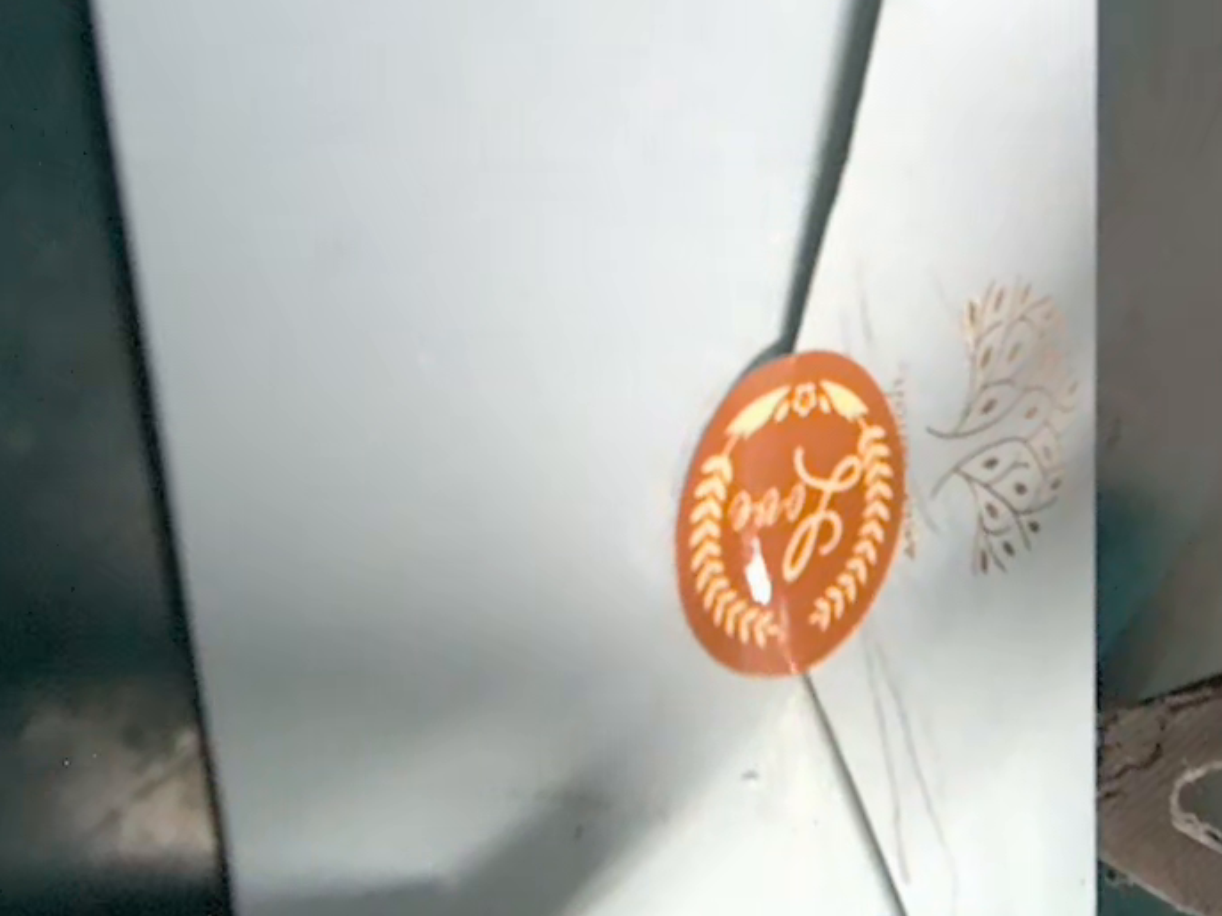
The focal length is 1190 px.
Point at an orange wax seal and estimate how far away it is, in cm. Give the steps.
Position in the image: (794, 486)
Edge pixels: (791, 356), (791, 673)
Span in pixels = 673 - 356 = 317 px
Real span: about 2.9 cm
Depth = focal length * real span / span in pixels = 1190 * 2.9 / 317 = 10.9 cm
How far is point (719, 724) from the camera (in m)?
0.110
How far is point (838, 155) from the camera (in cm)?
11.3
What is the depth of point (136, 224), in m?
0.071
